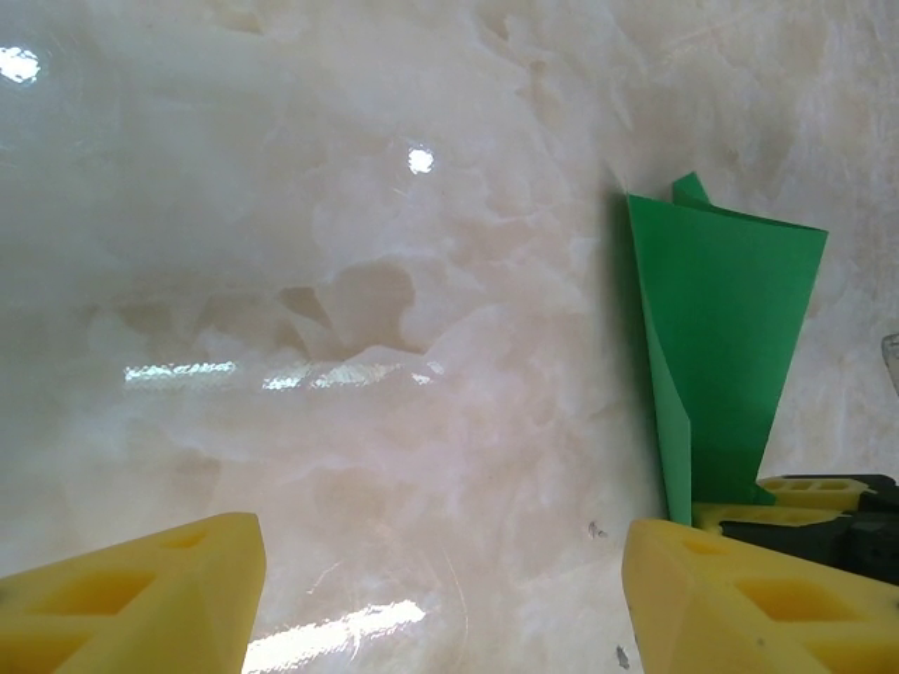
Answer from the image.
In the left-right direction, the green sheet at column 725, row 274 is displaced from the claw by 11.1 centimeters to the right.
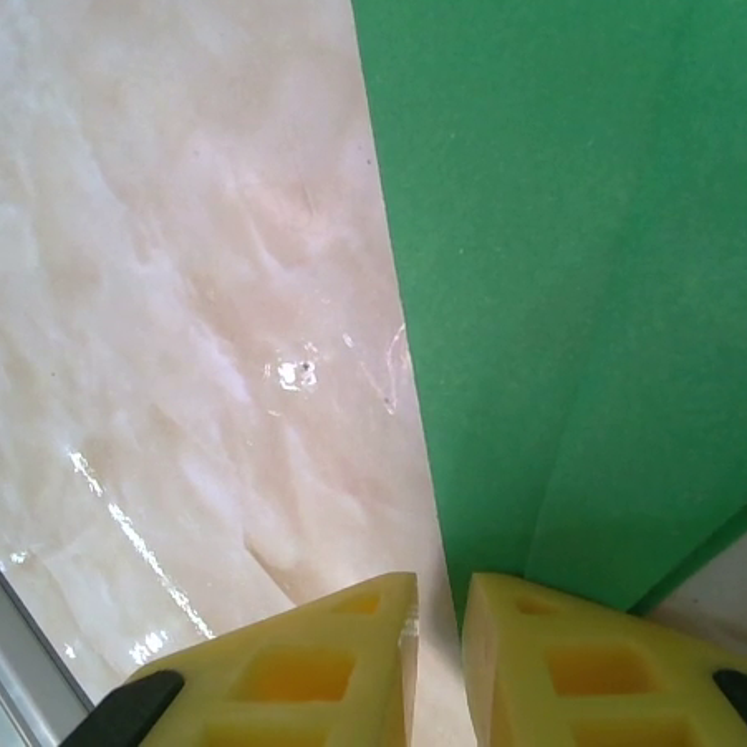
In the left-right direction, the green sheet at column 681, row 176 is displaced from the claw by 2.4 centimeters to the right.
